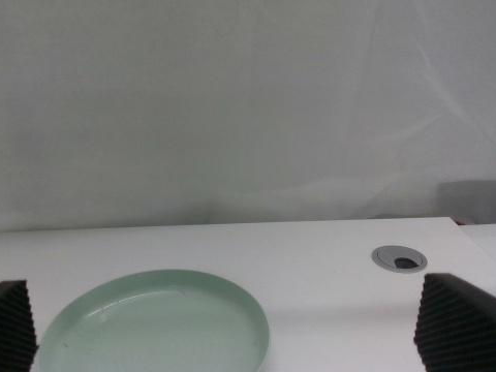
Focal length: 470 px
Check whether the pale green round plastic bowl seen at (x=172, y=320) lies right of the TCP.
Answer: No
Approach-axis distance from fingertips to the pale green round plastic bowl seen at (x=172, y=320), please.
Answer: 0.256 m in the pointing direction.
